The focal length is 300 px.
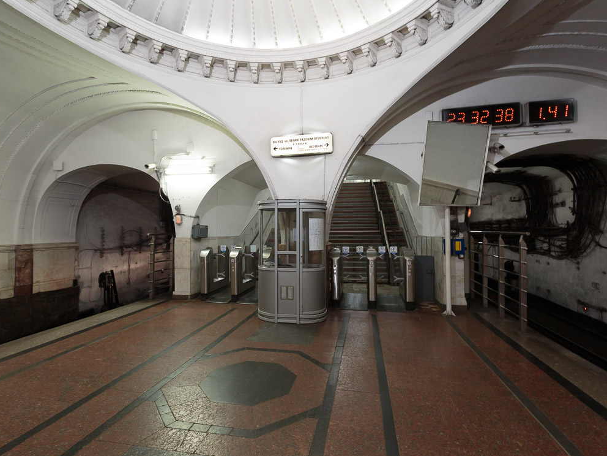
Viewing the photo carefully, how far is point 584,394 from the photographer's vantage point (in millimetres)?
3164

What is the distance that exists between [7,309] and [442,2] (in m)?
10.8

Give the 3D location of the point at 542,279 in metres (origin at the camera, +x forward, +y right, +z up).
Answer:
(10.24, 8.18, -1.76)

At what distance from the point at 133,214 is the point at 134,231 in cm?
71

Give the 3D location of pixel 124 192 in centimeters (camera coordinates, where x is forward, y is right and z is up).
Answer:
(1137, -697, 136)

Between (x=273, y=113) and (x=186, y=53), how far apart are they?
1.95m

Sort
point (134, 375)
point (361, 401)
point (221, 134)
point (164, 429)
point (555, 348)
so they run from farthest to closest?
1. point (221, 134)
2. point (555, 348)
3. point (134, 375)
4. point (361, 401)
5. point (164, 429)

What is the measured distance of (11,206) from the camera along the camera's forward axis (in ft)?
23.1

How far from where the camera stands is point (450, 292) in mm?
6262

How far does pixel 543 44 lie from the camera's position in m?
4.83

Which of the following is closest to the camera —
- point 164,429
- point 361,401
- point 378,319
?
point 164,429

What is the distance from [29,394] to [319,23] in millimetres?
7284

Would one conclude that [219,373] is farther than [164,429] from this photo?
Yes

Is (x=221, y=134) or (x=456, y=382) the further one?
(x=221, y=134)

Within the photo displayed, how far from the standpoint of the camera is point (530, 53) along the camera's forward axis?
201 inches

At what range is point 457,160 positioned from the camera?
5.39 m

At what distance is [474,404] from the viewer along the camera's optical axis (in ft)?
9.76

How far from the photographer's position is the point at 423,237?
26.7 feet

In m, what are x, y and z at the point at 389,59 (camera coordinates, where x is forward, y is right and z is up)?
(5.55, 1.60, 3.13)

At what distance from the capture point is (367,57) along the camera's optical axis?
5.62 m

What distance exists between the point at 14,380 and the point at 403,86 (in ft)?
23.3

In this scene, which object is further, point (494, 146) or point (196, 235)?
point (196, 235)

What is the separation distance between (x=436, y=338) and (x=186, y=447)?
396 centimetres
